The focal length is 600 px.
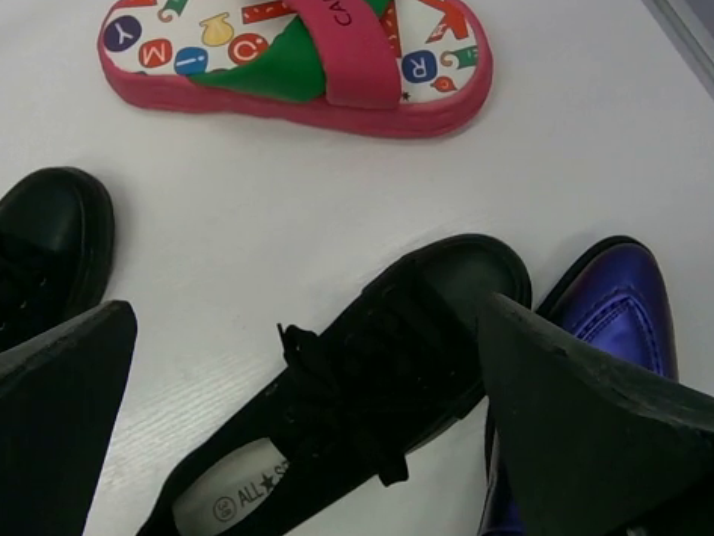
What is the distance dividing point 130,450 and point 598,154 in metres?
0.34

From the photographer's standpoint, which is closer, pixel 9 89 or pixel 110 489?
pixel 110 489

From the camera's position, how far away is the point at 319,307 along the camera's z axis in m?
0.37

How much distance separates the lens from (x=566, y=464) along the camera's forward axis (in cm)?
9.9

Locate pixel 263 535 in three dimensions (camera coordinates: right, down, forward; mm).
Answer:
(-49, 138, 313)

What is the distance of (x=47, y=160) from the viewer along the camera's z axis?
39.9cm

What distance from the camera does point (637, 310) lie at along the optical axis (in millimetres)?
311

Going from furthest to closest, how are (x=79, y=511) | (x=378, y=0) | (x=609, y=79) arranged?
(x=609, y=79), (x=378, y=0), (x=79, y=511)

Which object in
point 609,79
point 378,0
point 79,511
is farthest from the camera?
point 609,79

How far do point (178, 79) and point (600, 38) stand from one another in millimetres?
277

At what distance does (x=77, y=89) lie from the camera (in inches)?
16.02

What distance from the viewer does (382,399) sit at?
297 millimetres

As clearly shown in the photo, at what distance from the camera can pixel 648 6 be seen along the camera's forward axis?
0.40 meters

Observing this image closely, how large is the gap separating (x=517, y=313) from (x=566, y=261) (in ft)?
0.85

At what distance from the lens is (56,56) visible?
1.352ft

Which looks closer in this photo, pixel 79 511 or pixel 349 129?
pixel 79 511

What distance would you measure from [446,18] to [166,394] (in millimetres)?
290

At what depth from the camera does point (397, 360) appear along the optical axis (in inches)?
12.22

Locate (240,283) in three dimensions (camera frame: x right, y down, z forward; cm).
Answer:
(-7.4, 0.9, 37.8)

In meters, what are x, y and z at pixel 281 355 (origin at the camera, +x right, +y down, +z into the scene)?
(-0.047, 0.054, 0.370)

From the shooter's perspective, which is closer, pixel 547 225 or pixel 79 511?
pixel 79 511

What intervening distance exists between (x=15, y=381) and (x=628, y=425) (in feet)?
0.29

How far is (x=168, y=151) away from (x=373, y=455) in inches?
9.60
